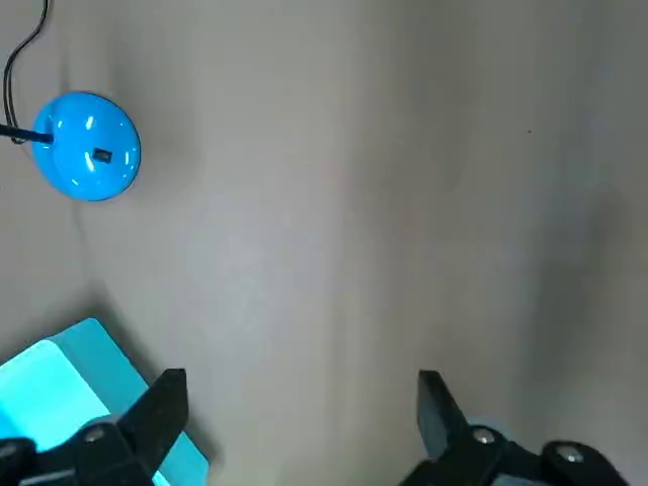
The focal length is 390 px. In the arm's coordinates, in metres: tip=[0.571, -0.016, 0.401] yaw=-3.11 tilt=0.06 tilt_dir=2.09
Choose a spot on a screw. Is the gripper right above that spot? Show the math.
Screw: at (482, 435)
Spot straight below the gripper: (317, 233)
Gap right in the image ≈ 0.047 m
Gap up in the image ≈ 0.016 m, ignoring height (the point only appears below the landing spot because of the viewpoint)
Image right, in the arm's axes = (cos(yaw), sin(yaw)) = (cos(-3.11), sin(-3.11)) = (-1.000, -0.032)
Image up, in the arm's axes = (-sin(yaw), cos(yaw)) = (0.032, -1.000)
Move = gap right × image right + gap up × image up = 0.047 × (-1.000, -0.032) + 0.016 × (0.032, -1.000) = (-0.046, -0.018) m
Goal = tip + move = (0.571, -0.016) + (-0.046, -0.018) = (0.525, -0.034) m
Length of the move = √((-0.046)² + (-0.018)²) = 0.049 m
Lined up (within 0.02 m)? 0.049 ≥ 0.02, so no
